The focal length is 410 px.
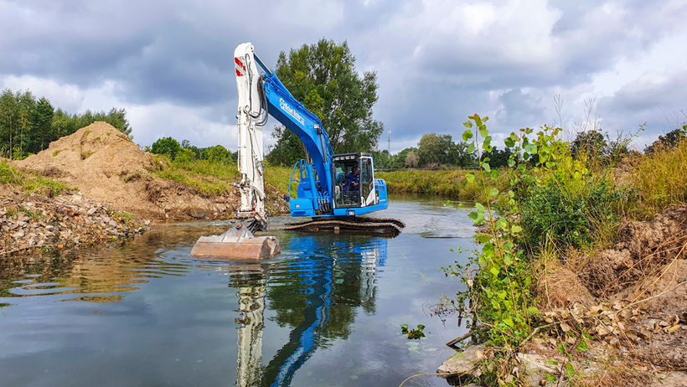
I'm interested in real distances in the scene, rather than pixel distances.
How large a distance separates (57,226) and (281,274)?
657 centimetres

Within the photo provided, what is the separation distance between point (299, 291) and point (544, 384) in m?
4.11

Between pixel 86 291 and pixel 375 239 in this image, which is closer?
pixel 86 291

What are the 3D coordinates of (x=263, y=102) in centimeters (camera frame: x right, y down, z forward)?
(-202, -230, 1032)

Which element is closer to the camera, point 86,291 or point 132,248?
point 86,291

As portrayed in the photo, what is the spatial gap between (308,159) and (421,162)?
58447 millimetres

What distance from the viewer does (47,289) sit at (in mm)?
6290

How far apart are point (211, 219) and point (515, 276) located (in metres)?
15.1

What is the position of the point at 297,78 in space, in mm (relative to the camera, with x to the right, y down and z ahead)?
(-4457, -11236, 39851)

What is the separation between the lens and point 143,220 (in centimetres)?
1447

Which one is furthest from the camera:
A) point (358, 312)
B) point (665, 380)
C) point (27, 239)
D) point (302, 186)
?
point (302, 186)

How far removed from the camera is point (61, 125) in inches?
1662

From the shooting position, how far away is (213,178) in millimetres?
21623

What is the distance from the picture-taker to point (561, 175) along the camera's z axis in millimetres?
6150

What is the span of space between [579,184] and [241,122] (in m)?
6.61

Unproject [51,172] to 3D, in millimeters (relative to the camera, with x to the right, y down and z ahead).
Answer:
(-12572, -922, 17618)

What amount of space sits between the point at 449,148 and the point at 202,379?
68.9 meters

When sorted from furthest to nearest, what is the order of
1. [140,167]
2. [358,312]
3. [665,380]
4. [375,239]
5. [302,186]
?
1. [140,167]
2. [302,186]
3. [375,239]
4. [358,312]
5. [665,380]

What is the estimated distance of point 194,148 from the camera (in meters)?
73.1

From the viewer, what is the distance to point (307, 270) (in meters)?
8.13

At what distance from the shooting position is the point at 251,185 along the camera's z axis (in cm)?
879

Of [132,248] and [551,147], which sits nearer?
[551,147]

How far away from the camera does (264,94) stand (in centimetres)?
1030
